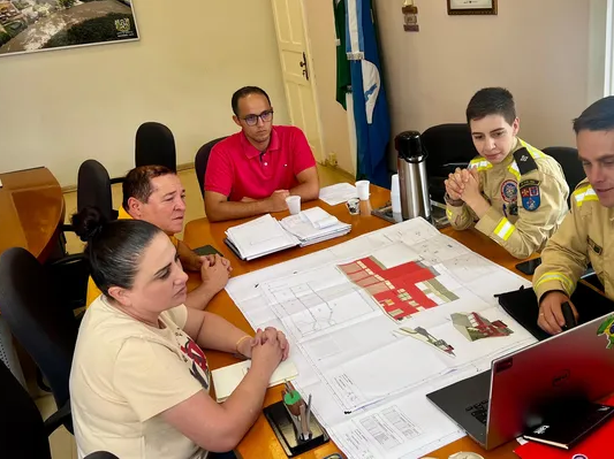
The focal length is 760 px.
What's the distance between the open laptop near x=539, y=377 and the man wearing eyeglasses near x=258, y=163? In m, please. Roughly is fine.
2.1m
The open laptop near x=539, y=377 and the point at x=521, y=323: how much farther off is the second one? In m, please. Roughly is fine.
0.5m
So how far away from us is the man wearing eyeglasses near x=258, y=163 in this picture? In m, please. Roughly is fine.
3.3m
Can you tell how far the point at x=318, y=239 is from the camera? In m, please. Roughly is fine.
2.6m
